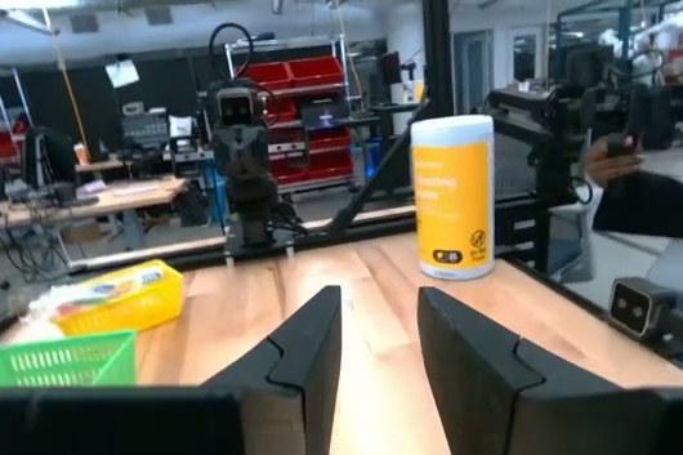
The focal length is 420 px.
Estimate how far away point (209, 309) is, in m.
0.577
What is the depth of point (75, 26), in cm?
395.7
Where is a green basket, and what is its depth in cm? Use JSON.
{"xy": [77, 361], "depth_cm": 42.6}
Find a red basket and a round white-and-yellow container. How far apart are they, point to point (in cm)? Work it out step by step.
Red basket: at (316, 71), depth ≈ 409.0 cm
Round white-and-yellow container: at (452, 141), depth ≈ 50.9 cm
Difference across the image ≈ 154.9 cm
Depth difference = 409.0 - 50.9 = 358.1 cm
Distance = √(difference across the image² + depth difference²) = √(154.9² + 358.1²) = 390.2 cm
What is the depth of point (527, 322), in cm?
45.0
